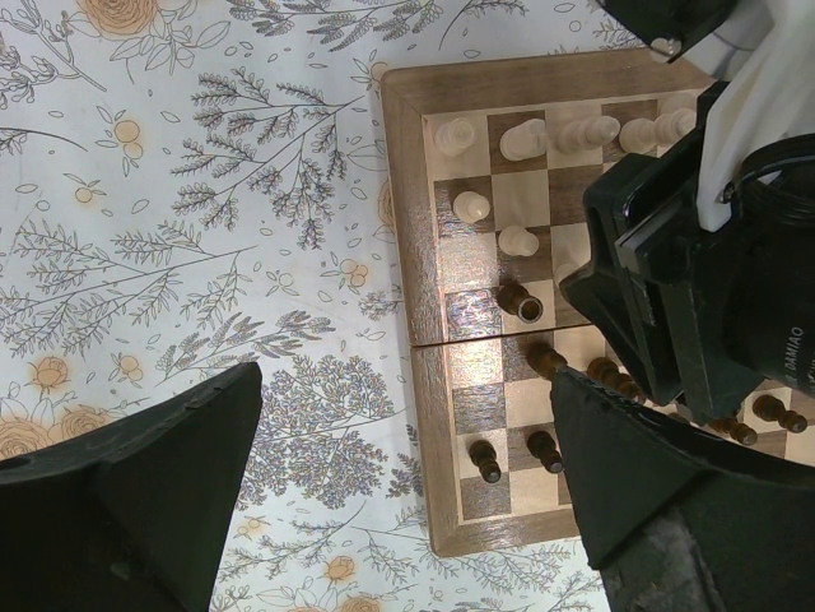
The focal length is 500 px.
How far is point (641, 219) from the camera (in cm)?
13.4
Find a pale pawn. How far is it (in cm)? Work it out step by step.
Location: (518, 242)
Opposite edges: (498, 240), (538, 240)
Span in the image = 538 - 498 = 40 px
Physical span: about 2.1 cm
Distance from the camera = focal length * physical span / span in the image = 500 * 2.1 / 40 = 26.2 cm
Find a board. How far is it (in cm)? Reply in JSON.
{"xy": [476, 388], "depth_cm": 28.8}
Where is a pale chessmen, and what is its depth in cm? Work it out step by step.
Location: (522, 140)
Opposite edges: (522, 124), (522, 160)
Span in the image = 160 - 124 = 36 px
Physical span: about 1.7 cm
Distance from the camera = focal length * physical span / span in the image = 500 * 1.7 / 36 = 23.6 cm
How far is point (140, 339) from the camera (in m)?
0.289
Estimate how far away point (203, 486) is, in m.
0.108
